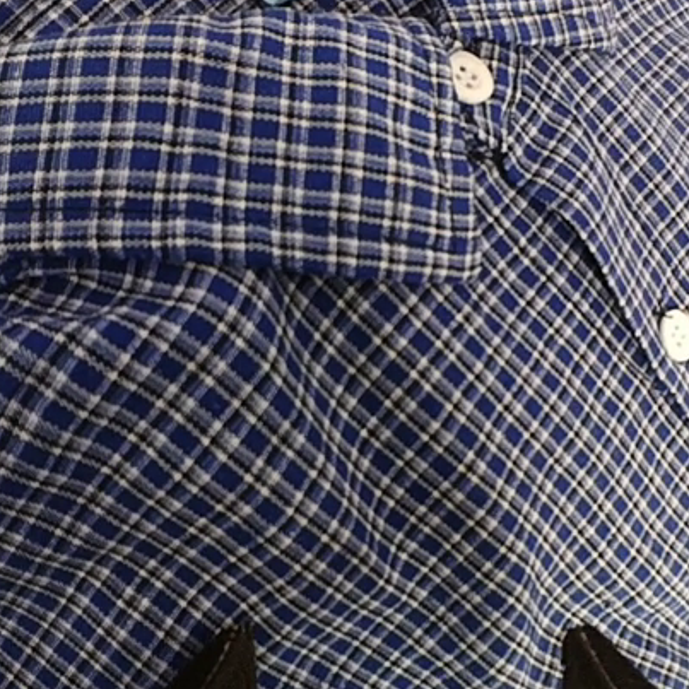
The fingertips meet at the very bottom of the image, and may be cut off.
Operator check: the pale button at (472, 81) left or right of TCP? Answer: right
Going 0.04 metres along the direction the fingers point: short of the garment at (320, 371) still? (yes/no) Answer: No
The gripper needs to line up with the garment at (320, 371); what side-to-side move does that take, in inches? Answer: 0.5 to the left
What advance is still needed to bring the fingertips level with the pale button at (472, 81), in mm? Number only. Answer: 48
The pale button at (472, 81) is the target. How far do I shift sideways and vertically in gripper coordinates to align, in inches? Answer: 0.5 to the right; 3.7 up
